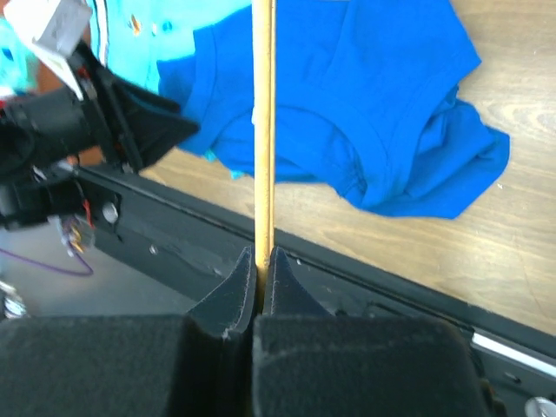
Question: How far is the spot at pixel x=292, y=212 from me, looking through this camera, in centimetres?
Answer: Around 42.5 centimetres.

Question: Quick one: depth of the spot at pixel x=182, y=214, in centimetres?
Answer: Around 50.2 centimetres.

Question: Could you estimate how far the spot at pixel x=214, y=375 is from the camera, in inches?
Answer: Approximately 2.1 inches.

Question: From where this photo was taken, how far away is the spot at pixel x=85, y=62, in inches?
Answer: Looks like 10.6 inches.

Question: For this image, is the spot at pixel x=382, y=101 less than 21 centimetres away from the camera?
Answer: no

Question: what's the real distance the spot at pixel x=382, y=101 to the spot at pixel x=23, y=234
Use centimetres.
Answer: They're about 74.0 centimetres apart.

